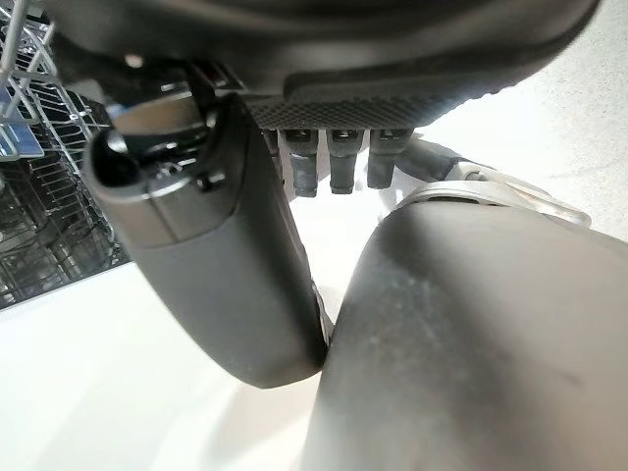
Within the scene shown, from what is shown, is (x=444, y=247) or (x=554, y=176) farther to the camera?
(x=554, y=176)

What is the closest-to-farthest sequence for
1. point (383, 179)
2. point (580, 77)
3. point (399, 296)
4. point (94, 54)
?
point (94, 54)
point (399, 296)
point (383, 179)
point (580, 77)

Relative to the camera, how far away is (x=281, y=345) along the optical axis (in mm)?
78

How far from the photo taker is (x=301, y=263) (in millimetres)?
76

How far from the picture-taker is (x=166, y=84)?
1.91 inches

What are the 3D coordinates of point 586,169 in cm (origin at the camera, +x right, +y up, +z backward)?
(50.3, 14.1, -54.7)

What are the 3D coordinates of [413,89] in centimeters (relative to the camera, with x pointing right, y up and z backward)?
(2.1, 3.3, -6.2)

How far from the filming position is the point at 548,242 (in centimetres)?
8.1

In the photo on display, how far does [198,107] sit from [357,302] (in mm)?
58

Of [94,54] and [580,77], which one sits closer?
[94,54]

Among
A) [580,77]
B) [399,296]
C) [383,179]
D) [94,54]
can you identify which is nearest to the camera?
[94,54]

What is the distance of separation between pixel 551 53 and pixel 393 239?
0.054m

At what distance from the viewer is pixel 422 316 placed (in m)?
0.065

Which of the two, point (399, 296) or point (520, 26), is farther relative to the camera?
point (399, 296)

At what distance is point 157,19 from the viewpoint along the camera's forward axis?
0.041 meters

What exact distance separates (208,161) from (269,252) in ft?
0.074

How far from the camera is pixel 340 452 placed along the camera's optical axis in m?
0.057

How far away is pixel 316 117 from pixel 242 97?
1.11 inches

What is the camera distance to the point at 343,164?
0.543 feet

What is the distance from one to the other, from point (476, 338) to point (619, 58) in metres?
0.774

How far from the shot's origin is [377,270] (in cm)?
8.4

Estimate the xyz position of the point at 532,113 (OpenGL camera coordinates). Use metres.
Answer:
(0.413, 0.251, -0.562)
